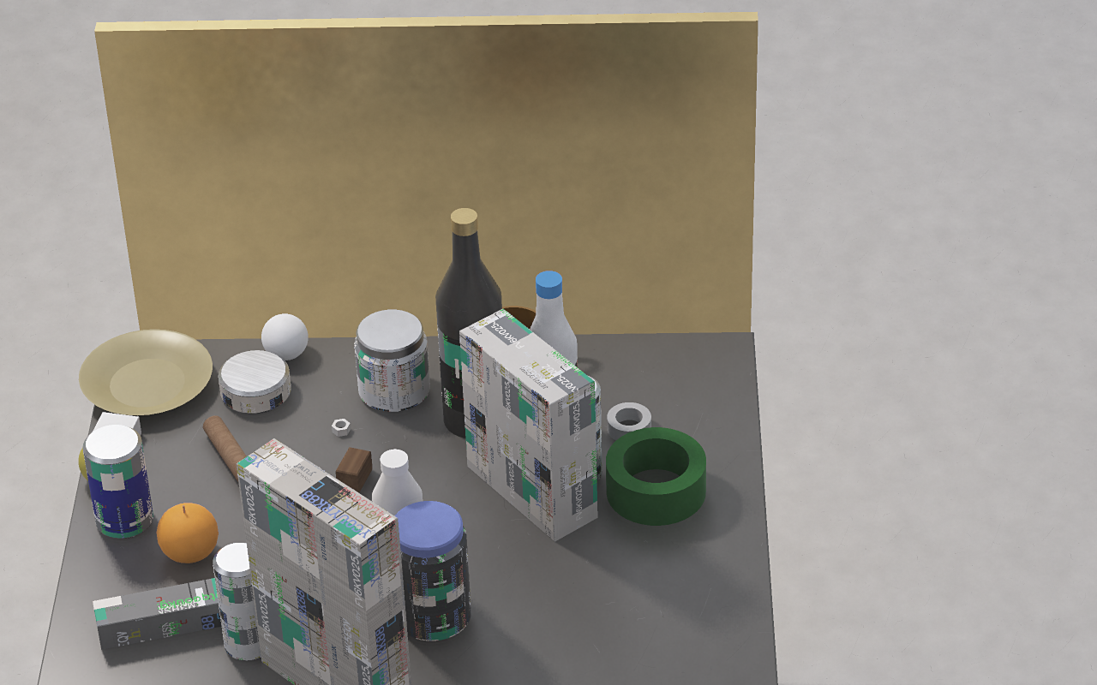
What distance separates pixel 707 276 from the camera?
149.02 inches

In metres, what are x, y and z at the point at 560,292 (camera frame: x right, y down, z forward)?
(0.013, -0.057, 3.252)

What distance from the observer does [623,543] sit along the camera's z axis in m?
3.249

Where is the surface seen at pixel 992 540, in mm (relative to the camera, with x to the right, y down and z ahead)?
(697, 312, 4523)

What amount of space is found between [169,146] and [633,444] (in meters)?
0.773

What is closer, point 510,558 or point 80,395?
point 510,558

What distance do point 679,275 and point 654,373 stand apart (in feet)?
1.107

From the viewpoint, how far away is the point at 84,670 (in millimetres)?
3118

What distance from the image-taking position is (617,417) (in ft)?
11.149

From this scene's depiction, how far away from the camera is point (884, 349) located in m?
4.890

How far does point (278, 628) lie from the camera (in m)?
3.050

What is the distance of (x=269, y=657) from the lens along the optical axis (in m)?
3.100

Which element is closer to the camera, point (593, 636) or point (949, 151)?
point (593, 636)

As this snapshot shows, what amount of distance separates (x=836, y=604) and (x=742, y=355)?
102.5 cm

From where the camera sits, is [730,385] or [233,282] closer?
[730,385]

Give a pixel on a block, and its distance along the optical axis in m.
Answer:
(355, 468), 3.312 m

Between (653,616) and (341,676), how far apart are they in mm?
368

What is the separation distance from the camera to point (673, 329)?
151.31 inches
